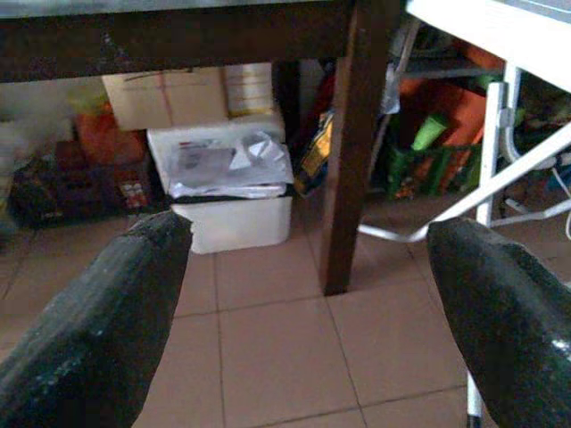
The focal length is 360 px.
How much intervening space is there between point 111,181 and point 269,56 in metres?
0.792

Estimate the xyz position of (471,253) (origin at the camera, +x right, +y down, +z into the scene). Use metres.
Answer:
(0.042, 0.010, 0.080)

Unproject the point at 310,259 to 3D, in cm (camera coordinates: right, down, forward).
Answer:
(7.4, 14.2, 101.7)

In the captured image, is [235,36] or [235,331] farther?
[235,331]

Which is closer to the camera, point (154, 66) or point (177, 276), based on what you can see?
point (177, 276)

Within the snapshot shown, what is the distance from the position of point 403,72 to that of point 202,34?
1.901ft

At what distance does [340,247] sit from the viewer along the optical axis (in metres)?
0.814

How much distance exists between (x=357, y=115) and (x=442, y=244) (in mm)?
519

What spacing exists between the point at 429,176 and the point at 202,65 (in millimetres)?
823

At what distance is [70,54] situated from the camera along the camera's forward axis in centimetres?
45.0

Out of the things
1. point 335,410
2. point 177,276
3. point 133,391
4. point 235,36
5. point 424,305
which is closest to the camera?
point 133,391

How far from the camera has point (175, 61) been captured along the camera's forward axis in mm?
478

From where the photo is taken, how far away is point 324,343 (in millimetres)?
848

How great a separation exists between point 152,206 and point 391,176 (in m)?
0.767

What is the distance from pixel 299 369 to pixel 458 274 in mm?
801

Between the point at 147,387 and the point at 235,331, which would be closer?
the point at 147,387

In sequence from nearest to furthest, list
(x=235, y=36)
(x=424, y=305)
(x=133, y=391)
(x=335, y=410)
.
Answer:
1. (x=133, y=391)
2. (x=235, y=36)
3. (x=335, y=410)
4. (x=424, y=305)

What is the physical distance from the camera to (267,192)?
0.894m

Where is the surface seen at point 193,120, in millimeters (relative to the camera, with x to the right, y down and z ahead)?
(-257, -247, 1017)

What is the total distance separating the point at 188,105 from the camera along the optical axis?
985 millimetres

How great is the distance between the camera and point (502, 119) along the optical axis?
26.09 inches

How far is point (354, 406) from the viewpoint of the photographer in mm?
750

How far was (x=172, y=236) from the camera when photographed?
3.28 inches
